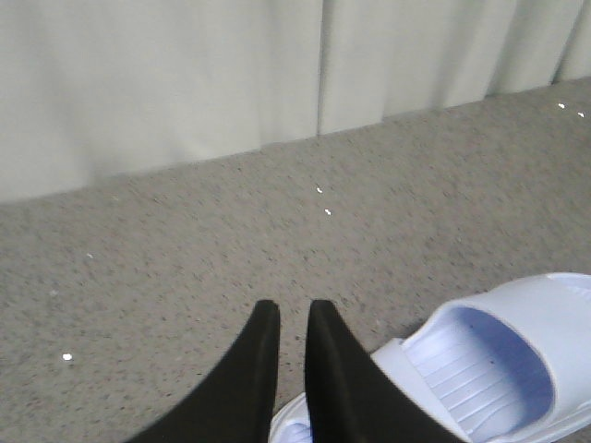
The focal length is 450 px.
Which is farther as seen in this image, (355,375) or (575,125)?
(575,125)

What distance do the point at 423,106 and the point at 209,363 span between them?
427 mm

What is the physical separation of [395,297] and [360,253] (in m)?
0.054

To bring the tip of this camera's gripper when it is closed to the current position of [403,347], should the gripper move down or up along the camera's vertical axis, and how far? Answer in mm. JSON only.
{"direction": "down", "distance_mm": 68}

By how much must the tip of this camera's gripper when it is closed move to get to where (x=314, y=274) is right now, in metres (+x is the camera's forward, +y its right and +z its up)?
(0.292, 0.017, -0.031)

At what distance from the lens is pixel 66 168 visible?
438 millimetres

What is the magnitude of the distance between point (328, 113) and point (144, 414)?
357 mm

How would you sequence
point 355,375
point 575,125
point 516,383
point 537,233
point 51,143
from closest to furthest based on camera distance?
point 355,375 < point 516,383 < point 51,143 < point 537,233 < point 575,125

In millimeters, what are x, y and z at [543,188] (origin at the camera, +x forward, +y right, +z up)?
(519, 279, 16)

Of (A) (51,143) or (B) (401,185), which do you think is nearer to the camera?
(A) (51,143)

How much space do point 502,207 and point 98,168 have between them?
0.421 metres

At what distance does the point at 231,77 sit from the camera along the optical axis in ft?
1.451

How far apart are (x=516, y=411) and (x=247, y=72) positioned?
35.4 cm

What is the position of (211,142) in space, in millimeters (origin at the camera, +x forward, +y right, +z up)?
(488, -91, 65)

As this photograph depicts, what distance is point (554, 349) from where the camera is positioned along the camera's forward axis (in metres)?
0.265

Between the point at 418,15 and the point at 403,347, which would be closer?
the point at 403,347

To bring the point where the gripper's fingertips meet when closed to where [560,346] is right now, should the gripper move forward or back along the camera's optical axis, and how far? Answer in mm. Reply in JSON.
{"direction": "forward", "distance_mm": 152}

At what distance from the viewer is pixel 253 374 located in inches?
3.06

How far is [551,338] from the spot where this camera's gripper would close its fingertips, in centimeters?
22.3

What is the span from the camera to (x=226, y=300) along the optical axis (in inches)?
15.08

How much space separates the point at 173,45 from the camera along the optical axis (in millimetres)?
399

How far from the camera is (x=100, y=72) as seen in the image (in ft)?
1.280

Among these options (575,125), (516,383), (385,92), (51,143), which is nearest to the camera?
(516,383)

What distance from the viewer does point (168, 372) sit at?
1.104 ft

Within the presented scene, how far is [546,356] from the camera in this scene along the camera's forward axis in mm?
259

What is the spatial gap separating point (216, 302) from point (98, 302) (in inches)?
3.72

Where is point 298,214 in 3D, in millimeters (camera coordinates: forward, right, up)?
(459, 3, -11)
